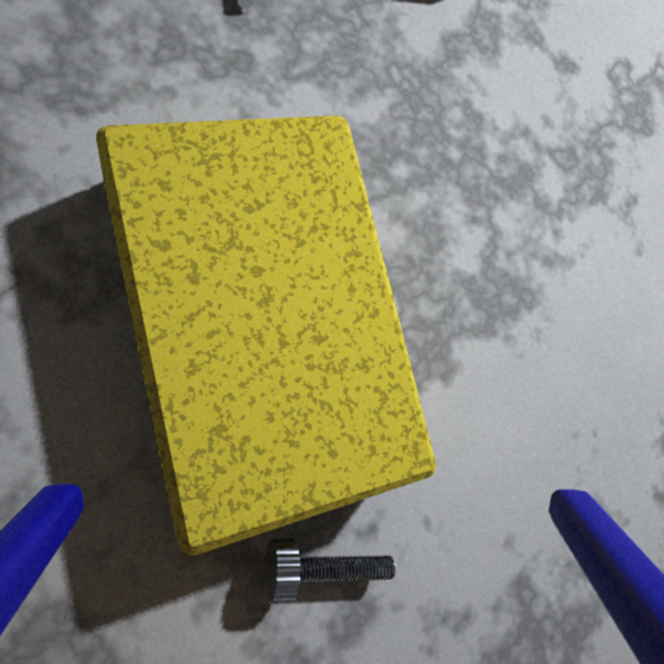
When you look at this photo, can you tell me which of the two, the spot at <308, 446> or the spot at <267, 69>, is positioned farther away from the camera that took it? spot at <267, 69>
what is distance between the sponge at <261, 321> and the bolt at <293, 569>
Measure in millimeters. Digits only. 58
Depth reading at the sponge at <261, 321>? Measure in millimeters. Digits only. 117
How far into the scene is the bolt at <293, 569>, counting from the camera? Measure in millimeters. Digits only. 122
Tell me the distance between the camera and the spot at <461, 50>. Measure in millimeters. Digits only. 186
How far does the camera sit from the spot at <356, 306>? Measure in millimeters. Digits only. 125
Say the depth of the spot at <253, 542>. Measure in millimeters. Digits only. 134
